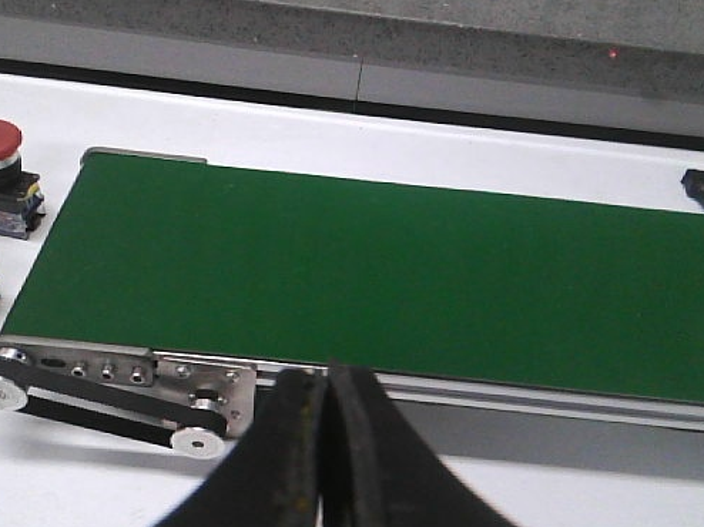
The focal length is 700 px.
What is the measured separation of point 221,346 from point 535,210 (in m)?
0.219

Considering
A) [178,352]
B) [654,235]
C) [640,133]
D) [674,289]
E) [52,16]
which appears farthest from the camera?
[640,133]

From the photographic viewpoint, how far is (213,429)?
13.44 inches

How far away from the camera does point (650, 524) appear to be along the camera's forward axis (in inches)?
15.15

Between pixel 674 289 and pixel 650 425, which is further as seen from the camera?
pixel 674 289

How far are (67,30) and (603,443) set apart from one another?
51.2 centimetres

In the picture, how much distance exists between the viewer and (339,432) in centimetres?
9.9

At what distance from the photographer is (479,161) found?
591 millimetres

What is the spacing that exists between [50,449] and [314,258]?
0.572 ft

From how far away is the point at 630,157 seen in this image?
0.620 meters

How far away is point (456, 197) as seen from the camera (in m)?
0.445

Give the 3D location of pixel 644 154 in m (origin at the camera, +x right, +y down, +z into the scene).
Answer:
(0.255, -0.095, 0.624)

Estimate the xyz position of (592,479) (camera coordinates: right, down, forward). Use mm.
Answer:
(134, 120, 400)

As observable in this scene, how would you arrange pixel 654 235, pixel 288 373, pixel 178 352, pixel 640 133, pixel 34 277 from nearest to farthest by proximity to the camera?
pixel 288 373 < pixel 178 352 < pixel 34 277 < pixel 654 235 < pixel 640 133

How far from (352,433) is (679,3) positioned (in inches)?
26.09

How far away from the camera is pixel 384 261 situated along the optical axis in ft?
1.313

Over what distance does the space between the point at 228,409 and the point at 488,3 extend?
0.409 meters

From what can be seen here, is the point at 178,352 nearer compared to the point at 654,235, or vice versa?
the point at 178,352

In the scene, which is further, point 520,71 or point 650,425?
point 520,71

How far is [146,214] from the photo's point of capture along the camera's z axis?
40.4 centimetres

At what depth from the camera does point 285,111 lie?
0.610 meters

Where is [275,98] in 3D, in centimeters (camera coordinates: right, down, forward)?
(-6.8, -14.7, 61.9)
